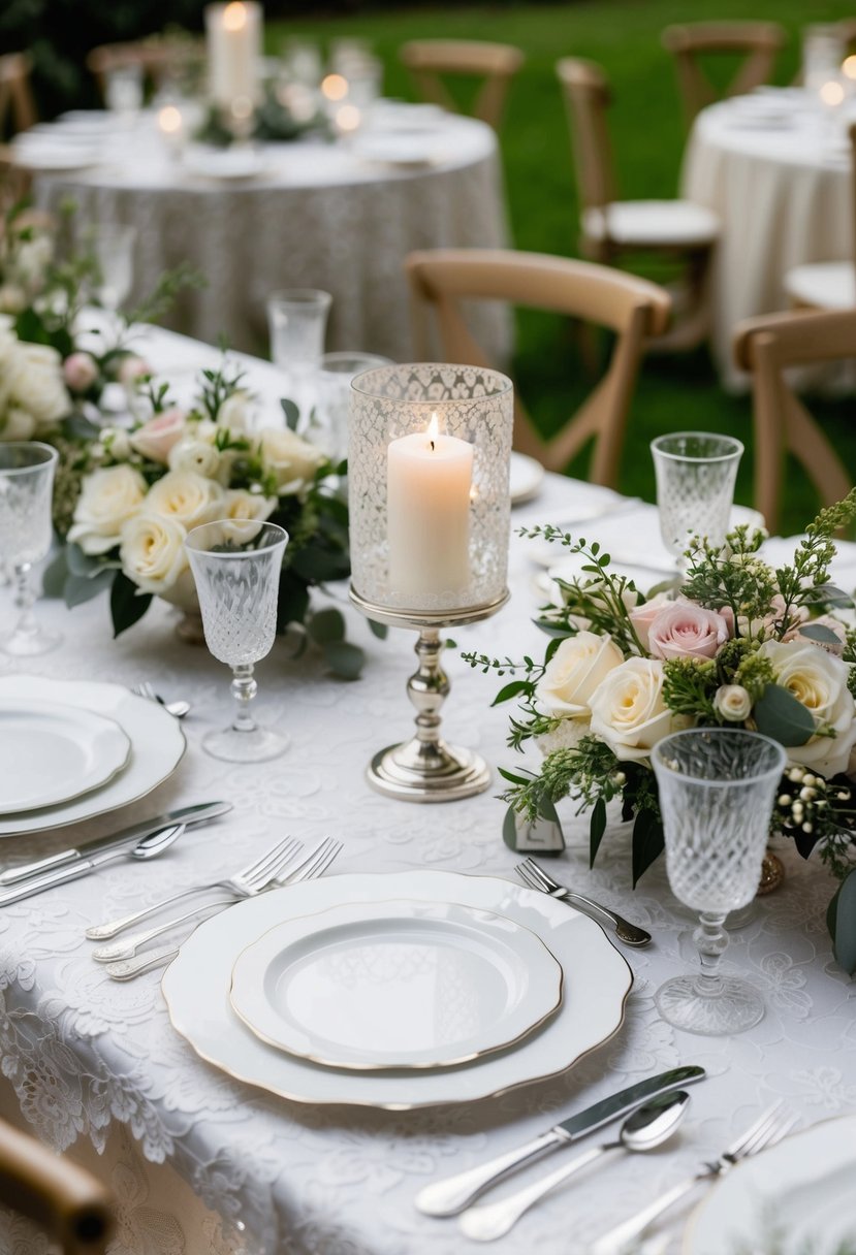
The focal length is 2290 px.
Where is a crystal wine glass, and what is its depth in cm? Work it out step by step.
Location: (715, 859)
Edges: (709, 1032), (720, 728)
Span in the image = √((720 - 709)² + (1032 - 728)²) = 304 px
Actual span ≈ 19.0 cm
Depth = focal length × actual span / span in the image = 2290 × 19.0 / 304 = 143.1 cm
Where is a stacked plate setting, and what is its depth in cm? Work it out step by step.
Location: (397, 988)
Edges: (163, 992), (630, 980)
Span in the image = √((630 - 163)² + (992 - 980)²) = 467 px
Actual span ≈ 30.0 cm
Depth = focal length × actual span / span in the image = 2290 × 30.0 / 467 = 147.1 cm
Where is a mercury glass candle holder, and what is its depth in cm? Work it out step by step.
Location: (431, 540)
Edges: (426, 800), (431, 363)
Span in the image = √((431 - 426)² + (800 - 363)²) = 437 px
Actual span ≈ 32.7 cm
Depth = focal length × actual span / span in the image = 2290 × 32.7 / 437 = 171.4 cm
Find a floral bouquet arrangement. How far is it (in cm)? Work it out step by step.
Location: (188, 492)
Edges: (58, 484), (347, 535)
Span in the image = √((347 - 58)² + (535 - 484)²) = 293 px
Actual span ≈ 25.2 cm
Depth = focal length × actual span / span in the image = 2290 × 25.2 / 293 = 197.0 cm
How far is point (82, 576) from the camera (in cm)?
199.6
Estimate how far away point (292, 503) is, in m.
1.98
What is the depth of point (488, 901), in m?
1.56
